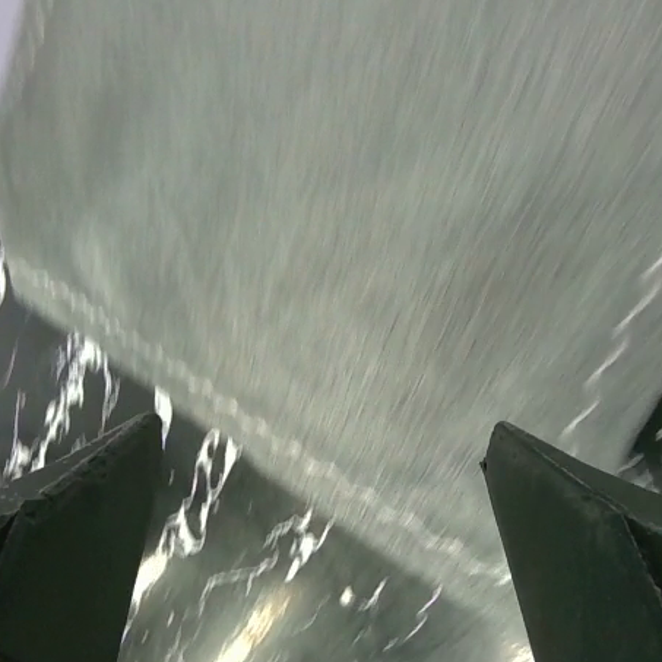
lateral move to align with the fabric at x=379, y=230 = 1.1 inches right
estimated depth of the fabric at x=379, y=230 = 10.3 inches
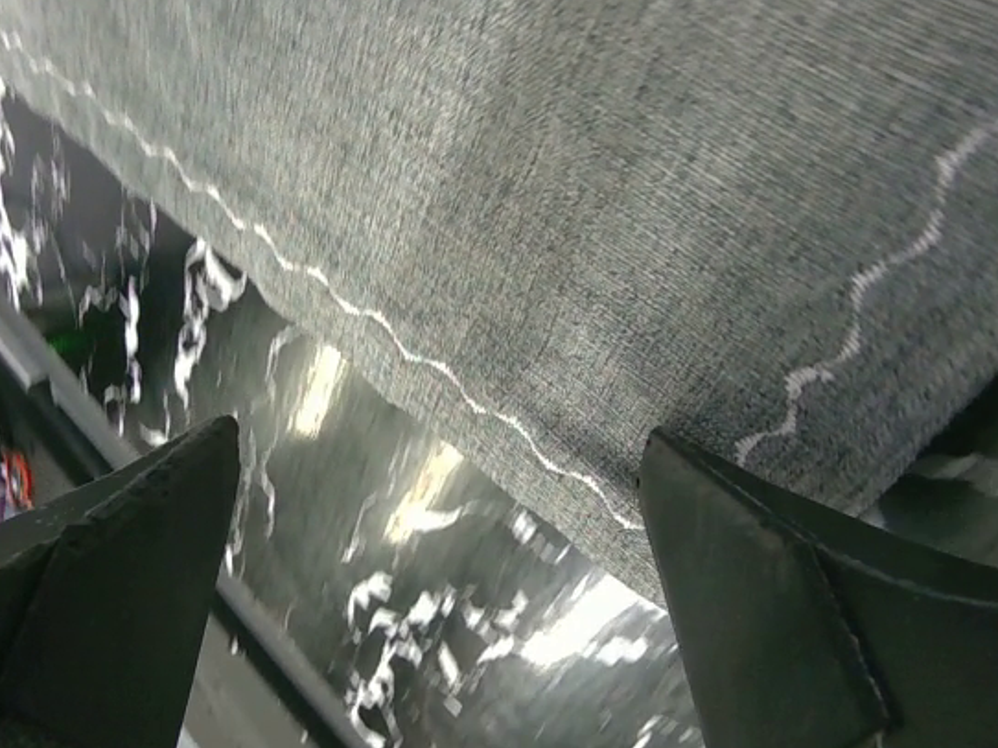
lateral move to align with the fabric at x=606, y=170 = 1.3 inches right
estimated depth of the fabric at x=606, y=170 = 5.3 inches
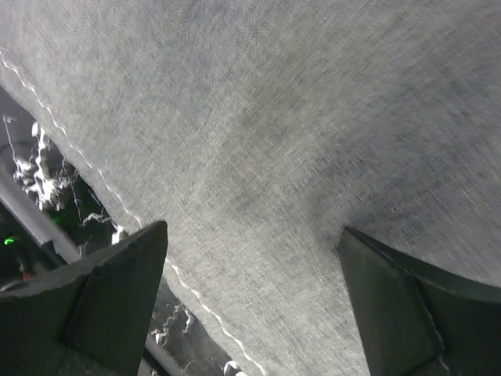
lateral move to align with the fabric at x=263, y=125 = 0.3 inches right
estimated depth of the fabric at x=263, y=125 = 6.1 inches
